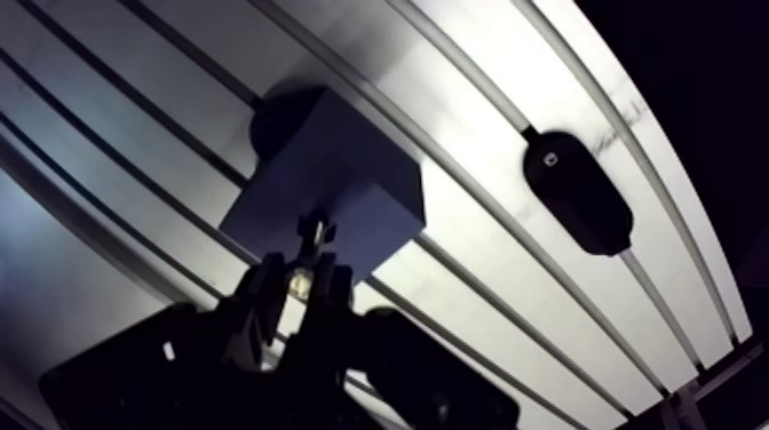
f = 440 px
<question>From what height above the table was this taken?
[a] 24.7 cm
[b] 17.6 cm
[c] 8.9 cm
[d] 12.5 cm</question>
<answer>[a]</answer>
